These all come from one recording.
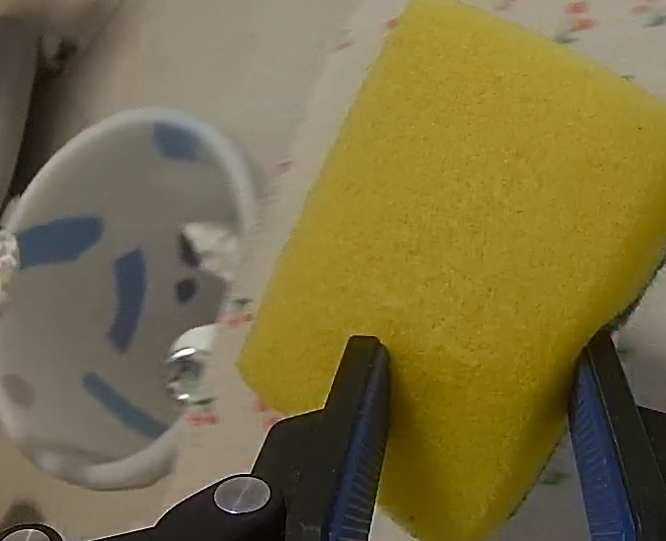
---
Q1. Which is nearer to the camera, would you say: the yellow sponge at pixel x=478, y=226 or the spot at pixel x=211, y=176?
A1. yellow sponge at pixel x=478, y=226

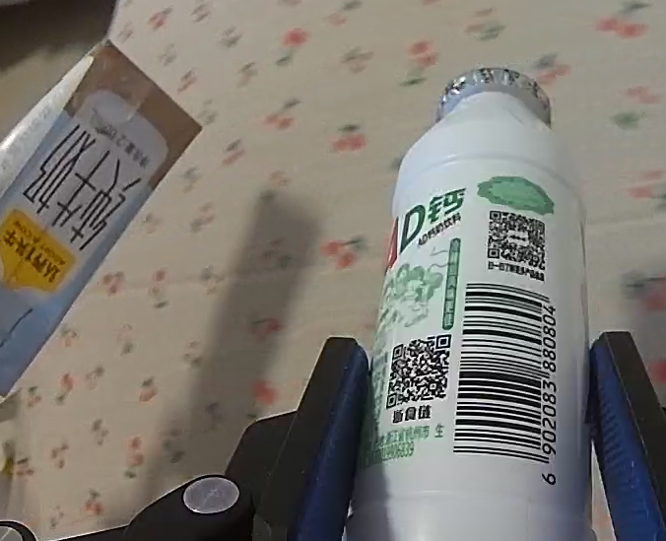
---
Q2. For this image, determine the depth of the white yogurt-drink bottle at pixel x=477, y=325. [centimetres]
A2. 10.4

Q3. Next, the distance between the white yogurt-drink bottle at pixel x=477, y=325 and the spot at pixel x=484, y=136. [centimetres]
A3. 3.8

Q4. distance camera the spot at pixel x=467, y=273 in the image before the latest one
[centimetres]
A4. 11.5

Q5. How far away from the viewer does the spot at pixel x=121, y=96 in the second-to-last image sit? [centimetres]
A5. 89.3

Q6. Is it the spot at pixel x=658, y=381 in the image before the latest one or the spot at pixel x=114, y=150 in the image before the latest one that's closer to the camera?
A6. spot at pixel x=658, y=381 in the image before the latest one

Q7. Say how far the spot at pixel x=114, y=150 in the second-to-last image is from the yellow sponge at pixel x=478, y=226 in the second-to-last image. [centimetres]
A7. 30.7

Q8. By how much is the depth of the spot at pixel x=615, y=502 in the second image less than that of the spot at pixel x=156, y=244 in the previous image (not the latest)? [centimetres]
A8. 35.7

